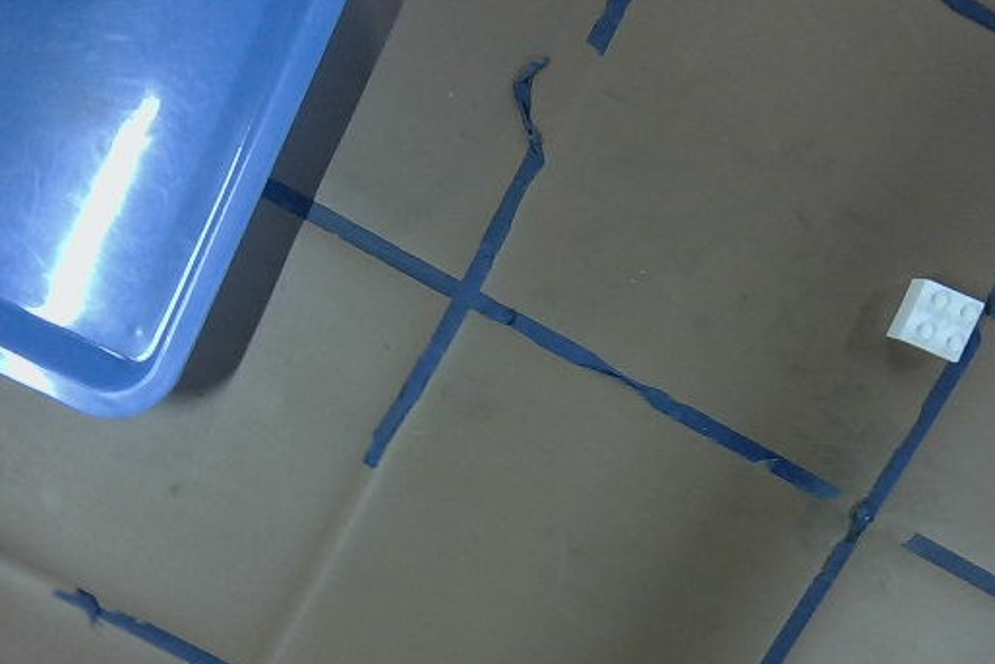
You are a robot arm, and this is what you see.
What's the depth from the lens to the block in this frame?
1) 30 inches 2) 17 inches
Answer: 2
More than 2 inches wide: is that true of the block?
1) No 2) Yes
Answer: 1
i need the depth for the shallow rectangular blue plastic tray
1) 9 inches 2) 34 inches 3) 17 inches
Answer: 3
